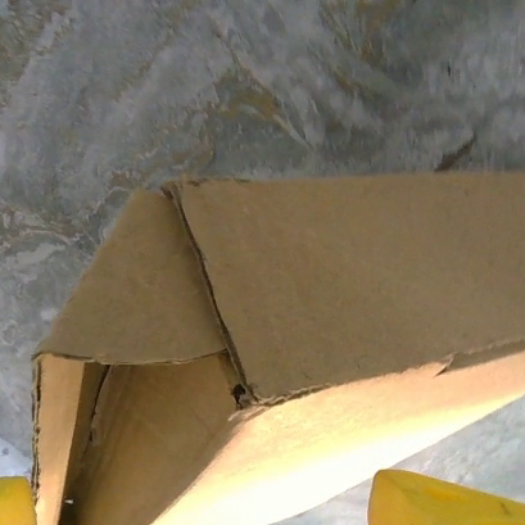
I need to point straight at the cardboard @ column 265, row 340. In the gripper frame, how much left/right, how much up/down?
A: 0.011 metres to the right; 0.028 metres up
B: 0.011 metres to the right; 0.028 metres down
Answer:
A
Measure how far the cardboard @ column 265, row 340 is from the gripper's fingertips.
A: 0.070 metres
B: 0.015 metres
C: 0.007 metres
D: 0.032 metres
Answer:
D
